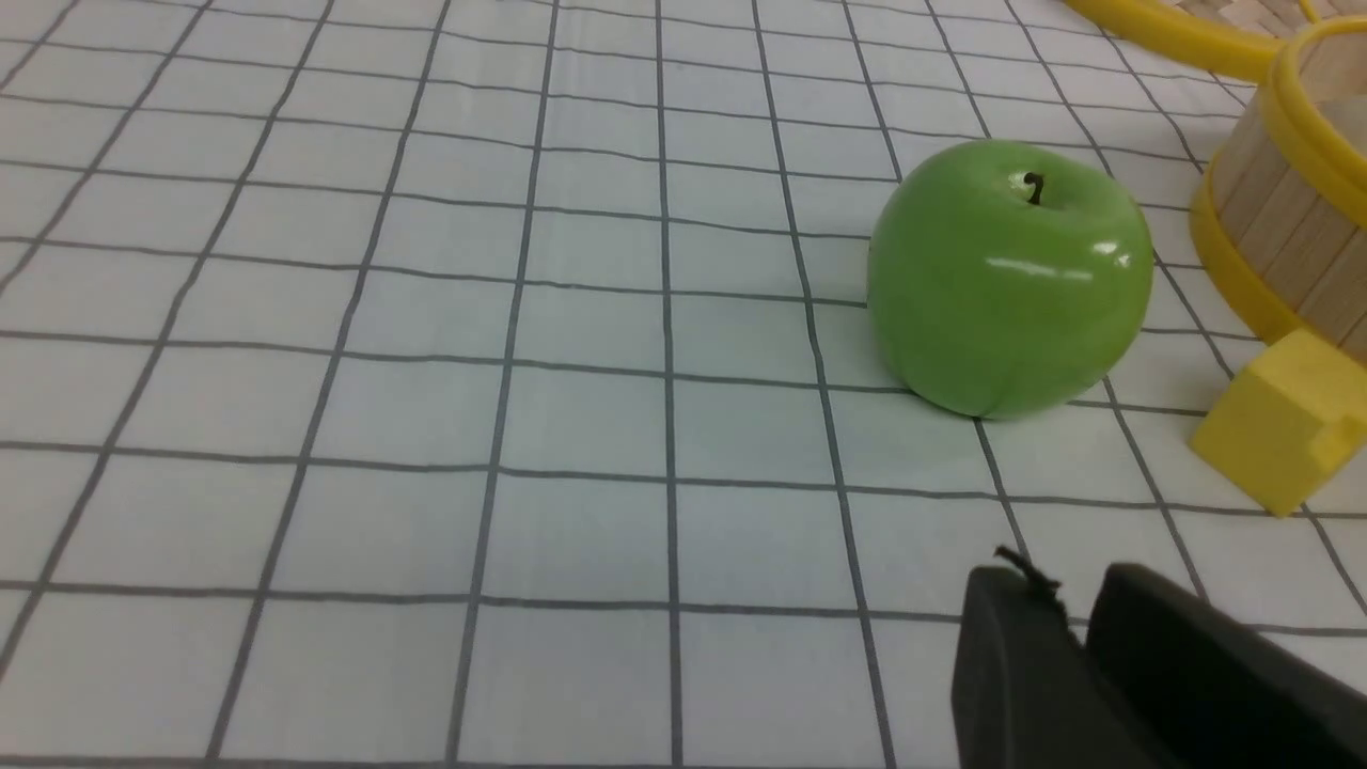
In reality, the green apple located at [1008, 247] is eight centimetres wide.
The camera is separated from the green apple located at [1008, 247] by twenty-five centimetres.
